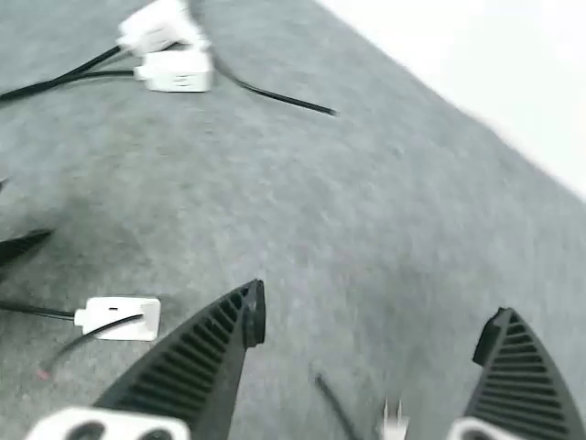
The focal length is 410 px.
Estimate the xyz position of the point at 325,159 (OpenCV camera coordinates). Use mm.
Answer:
(23, -59, 393)

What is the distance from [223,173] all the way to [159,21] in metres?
0.14

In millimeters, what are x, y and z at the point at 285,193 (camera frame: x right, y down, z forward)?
(-15, -24, 373)

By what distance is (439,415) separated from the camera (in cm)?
36.3

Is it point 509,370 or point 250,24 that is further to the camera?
point 250,24

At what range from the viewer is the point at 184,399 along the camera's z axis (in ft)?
0.26

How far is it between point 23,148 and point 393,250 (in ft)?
1.06

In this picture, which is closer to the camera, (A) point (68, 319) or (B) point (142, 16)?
(A) point (68, 319)

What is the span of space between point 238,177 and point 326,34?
0.19 m

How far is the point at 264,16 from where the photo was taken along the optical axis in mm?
413

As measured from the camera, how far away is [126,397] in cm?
7.5

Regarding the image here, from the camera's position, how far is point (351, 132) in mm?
409

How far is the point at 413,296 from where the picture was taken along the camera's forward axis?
15.10 inches

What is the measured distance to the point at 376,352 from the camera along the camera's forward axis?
361 millimetres

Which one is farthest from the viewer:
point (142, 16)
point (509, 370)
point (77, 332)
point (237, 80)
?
point (237, 80)

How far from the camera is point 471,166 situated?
43.9cm

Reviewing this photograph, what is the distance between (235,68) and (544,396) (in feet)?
1.21

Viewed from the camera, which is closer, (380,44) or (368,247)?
(368,247)

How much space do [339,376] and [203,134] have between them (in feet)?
0.78

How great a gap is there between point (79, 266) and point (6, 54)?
0.19m

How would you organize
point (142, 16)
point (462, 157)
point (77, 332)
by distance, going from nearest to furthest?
point (77, 332) < point (142, 16) < point (462, 157)

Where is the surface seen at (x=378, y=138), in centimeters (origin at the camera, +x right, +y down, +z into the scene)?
(7.8, -8.2, 41.6)

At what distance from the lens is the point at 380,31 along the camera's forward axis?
1.421 feet
